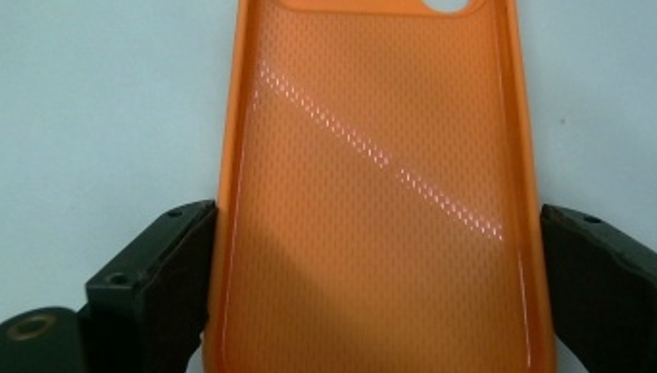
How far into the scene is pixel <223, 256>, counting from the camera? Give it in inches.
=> About 3.4 inches from the camera.
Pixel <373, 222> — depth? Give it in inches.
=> Approximately 3.5 inches.
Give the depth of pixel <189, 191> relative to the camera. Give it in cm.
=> Approximately 11.1 centimetres.
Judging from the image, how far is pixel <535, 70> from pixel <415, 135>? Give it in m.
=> Estimated: 0.049 metres.
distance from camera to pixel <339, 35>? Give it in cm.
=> Estimated at 10.6 centimetres.
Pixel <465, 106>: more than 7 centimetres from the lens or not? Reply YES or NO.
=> YES
